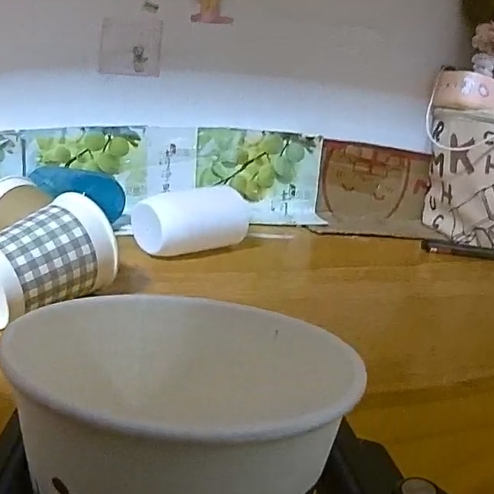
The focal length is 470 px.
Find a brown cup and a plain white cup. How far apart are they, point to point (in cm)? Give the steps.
Brown cup: pixel (8, 207), depth ~ 36.7 cm
Plain white cup: pixel (191, 220), depth ~ 39.9 cm
Difference in the image plane ~ 15.1 cm
Depth difference = 39.9 - 36.7 = 3.2 cm
Straight-line distance = sqrt(difference in the image plane**2 + depth difference**2) = sqrt(15.1**2 + 3.2**2) = 15.4 cm
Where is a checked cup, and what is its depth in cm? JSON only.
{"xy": [43, 264], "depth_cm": 26.8}
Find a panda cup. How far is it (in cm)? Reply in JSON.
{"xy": [180, 478], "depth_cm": 6.3}
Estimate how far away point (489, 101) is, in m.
0.43
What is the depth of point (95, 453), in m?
0.07
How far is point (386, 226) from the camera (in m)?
0.55
